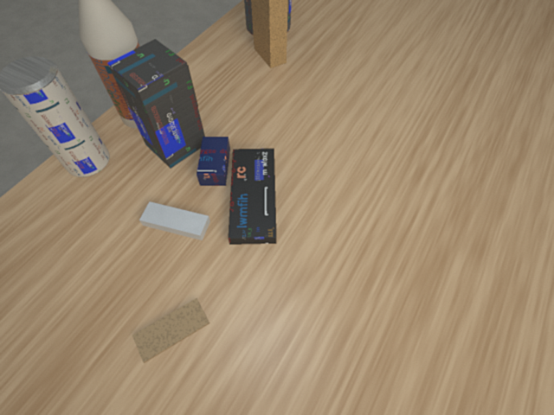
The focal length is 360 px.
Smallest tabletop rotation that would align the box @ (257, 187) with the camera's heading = 1 deg
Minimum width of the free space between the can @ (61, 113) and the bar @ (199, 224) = 8.7 cm
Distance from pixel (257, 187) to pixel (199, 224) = 7.7 cm
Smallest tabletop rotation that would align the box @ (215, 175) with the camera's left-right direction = 89 deg
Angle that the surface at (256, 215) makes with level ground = 0 deg
